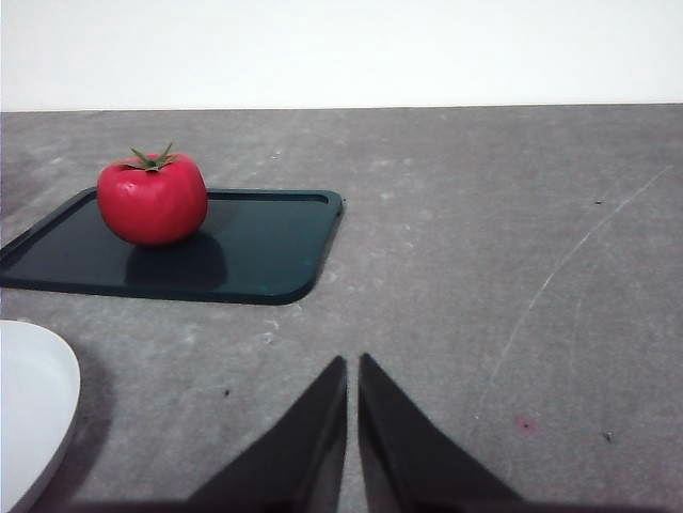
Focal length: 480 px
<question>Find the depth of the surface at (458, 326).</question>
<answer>approximately 302 mm</answer>
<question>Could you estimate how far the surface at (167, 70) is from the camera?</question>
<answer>approximately 714 mm</answer>
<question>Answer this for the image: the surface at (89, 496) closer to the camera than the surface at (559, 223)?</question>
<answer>yep</answer>
